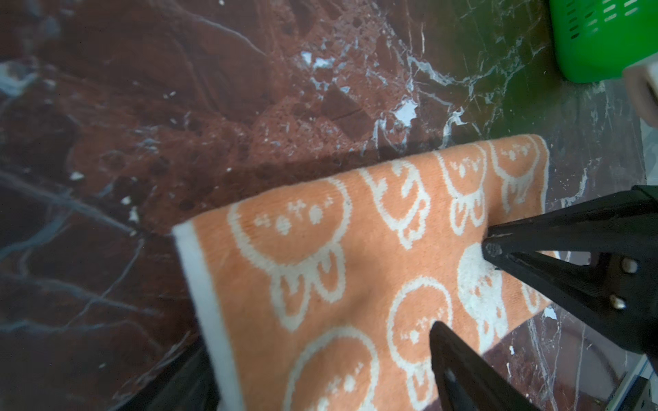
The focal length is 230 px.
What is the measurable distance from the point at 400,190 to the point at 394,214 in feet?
0.04

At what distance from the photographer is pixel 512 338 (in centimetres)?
19.7

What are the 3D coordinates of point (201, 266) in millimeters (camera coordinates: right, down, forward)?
(-40, 18, 73)

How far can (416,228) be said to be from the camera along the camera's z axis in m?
0.13

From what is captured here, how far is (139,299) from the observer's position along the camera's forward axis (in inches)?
3.40

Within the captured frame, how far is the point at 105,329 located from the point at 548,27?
16.70 inches

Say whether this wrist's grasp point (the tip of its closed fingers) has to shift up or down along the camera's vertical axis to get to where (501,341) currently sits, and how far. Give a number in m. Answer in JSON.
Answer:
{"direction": "down", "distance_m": 0.055}

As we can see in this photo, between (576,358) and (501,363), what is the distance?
14.9 centimetres

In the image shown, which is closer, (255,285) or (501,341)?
(255,285)

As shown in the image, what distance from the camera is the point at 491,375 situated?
65mm

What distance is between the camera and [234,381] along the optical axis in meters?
0.08

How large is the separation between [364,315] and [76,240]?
0.12 metres

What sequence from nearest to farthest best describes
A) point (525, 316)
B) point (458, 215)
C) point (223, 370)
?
point (223, 370) < point (458, 215) < point (525, 316)

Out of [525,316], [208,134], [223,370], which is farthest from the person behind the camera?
[525,316]

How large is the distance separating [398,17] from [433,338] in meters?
0.17

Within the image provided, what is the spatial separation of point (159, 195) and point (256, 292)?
0.172ft

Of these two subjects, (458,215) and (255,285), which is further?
(458,215)

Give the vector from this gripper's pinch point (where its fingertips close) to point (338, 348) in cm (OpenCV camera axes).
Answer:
(0.5, 1.0, 1.1)

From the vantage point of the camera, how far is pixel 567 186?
260 mm

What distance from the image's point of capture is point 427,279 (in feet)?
0.44

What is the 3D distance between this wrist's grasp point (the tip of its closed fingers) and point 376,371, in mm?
42

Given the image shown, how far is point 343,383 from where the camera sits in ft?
0.34

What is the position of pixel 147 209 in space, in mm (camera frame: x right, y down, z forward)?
(-69, 2, 88)

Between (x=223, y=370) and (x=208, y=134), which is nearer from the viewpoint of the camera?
(x=223, y=370)

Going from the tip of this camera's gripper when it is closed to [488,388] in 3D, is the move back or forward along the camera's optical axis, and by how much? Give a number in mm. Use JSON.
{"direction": "back", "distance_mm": 33}

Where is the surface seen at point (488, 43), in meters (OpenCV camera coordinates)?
(0.137, -0.129, 0.198)

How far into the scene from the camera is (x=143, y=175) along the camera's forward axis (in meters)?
0.09
